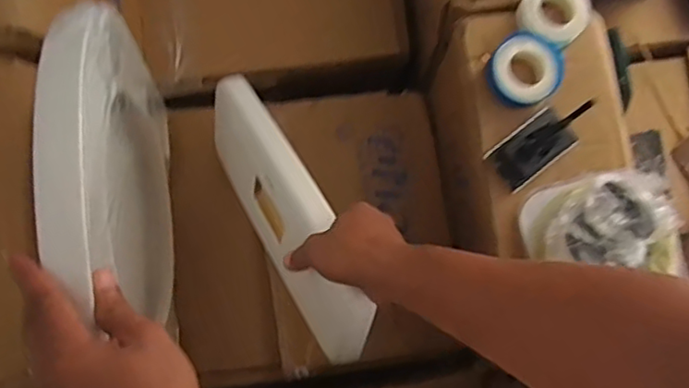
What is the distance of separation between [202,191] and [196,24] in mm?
237

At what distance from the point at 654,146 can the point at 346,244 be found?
51.6cm

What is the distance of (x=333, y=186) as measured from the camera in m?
0.791

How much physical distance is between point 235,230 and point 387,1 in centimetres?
37.9

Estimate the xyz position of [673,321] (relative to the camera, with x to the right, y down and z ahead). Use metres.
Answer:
(0.164, 0.064, 0.307)

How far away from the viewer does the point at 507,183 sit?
60.6 centimetres

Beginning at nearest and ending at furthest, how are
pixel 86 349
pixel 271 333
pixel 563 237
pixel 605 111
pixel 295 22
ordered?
pixel 86 349 < pixel 563 237 < pixel 605 111 < pixel 271 333 < pixel 295 22

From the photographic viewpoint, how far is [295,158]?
63.1 cm

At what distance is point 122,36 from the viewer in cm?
55.4

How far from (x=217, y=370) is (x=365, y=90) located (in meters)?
0.405

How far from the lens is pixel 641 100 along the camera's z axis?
825mm

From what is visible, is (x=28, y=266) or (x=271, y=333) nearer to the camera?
(x=28, y=266)

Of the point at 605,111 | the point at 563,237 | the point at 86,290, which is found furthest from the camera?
the point at 605,111

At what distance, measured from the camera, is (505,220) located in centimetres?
59.8

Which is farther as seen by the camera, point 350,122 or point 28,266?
point 350,122

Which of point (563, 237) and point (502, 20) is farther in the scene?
point (502, 20)

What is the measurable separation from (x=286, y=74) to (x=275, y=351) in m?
0.363

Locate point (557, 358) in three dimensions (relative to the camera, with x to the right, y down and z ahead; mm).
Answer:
(126, 98, 366)

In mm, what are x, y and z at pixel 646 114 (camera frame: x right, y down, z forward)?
(404, -107, 824)

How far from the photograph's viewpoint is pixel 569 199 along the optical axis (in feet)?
1.837

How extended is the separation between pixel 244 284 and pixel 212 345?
81 millimetres

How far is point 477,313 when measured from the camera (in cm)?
41.3

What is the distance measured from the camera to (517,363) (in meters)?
0.394
